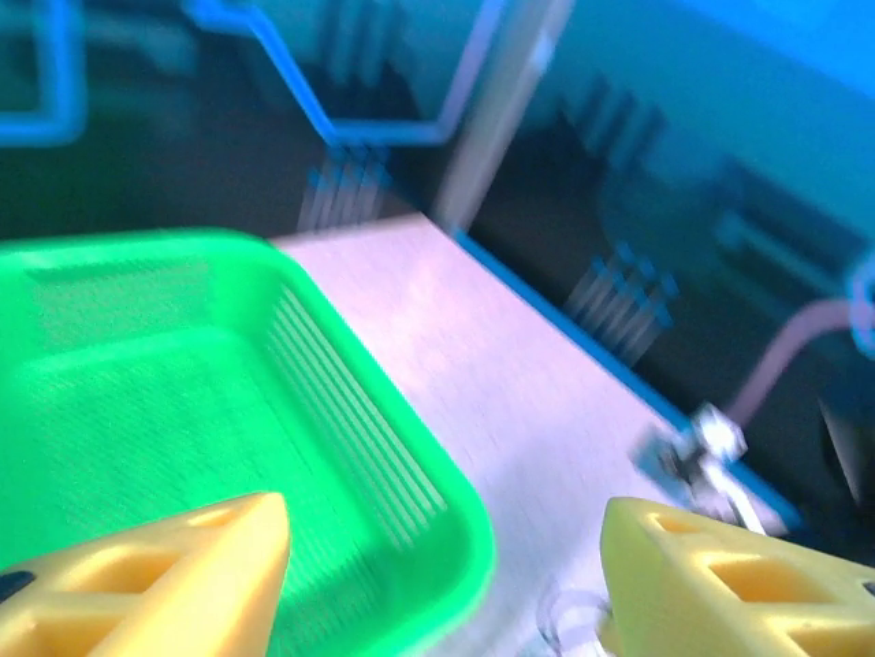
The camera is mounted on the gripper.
> How far is the green basket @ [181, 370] displaced sideways from the gripper fingers (cm)? Answer in JSON. Count right as positive.
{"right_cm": -23.4}
